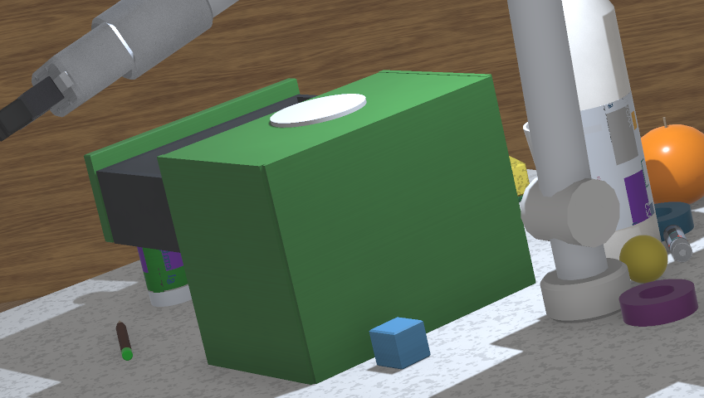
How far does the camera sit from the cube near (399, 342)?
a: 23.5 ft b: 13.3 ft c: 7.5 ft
c
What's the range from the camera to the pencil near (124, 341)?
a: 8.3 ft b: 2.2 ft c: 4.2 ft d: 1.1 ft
a
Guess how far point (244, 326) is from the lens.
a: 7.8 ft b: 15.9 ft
a
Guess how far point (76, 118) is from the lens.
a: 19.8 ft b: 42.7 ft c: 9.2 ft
a
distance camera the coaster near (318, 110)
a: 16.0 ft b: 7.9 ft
b
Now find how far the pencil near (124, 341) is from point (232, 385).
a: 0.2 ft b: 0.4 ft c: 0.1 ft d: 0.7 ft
d
